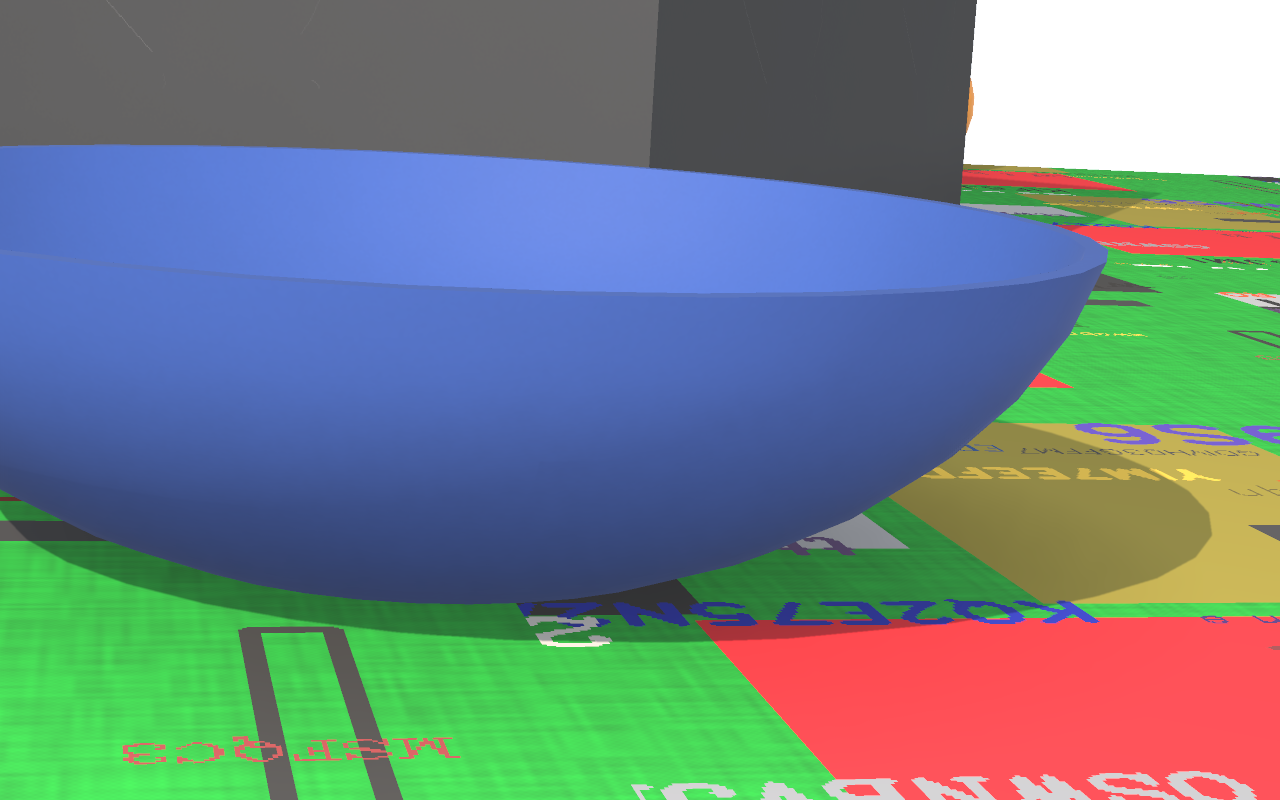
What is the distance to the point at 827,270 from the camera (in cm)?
37.1

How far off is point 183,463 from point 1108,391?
0.27m

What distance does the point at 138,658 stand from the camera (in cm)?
25.2

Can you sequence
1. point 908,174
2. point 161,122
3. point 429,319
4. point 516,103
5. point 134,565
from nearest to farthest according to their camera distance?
point 429,319 → point 134,565 → point 516,103 → point 161,122 → point 908,174

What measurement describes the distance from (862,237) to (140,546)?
14.3 cm

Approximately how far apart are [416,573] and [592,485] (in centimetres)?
2.9

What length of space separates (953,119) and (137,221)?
1.357ft

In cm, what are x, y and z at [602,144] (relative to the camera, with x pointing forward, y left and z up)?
(48.3, 0.8, 5.5)

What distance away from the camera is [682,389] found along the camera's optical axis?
0.772ft

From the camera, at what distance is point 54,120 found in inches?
20.96

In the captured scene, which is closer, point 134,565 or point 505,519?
point 505,519

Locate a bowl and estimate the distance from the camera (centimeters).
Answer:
(492, 384), 23.0 centimeters

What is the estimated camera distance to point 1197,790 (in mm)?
229

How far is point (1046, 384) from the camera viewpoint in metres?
0.48

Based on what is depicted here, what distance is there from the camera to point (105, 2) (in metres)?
0.52

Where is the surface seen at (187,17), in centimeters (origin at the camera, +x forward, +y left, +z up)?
(51.5, 10.3, 8.7)

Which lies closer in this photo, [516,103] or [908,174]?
[516,103]

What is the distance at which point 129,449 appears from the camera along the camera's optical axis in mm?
243
